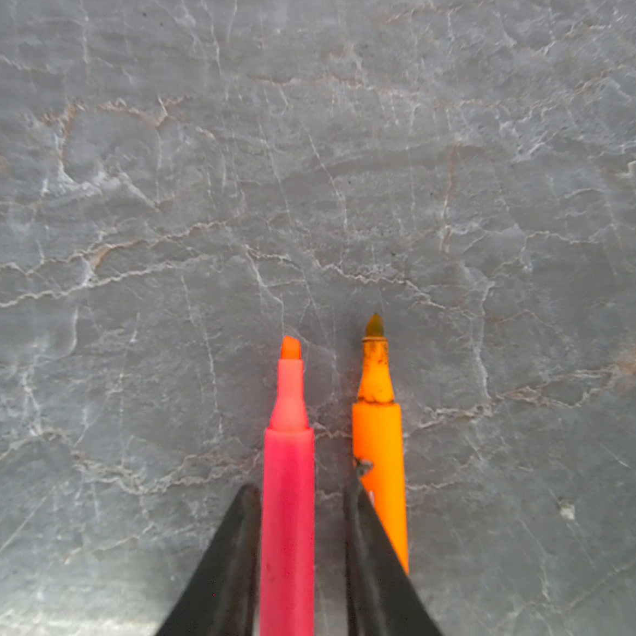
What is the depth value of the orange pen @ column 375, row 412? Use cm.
11.1

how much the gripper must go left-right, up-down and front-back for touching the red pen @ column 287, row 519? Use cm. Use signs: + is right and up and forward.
(-0.3, -0.6, 0.2)

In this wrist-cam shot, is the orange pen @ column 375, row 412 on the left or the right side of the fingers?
right

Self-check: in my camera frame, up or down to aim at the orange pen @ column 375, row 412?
up

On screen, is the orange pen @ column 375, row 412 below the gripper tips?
no

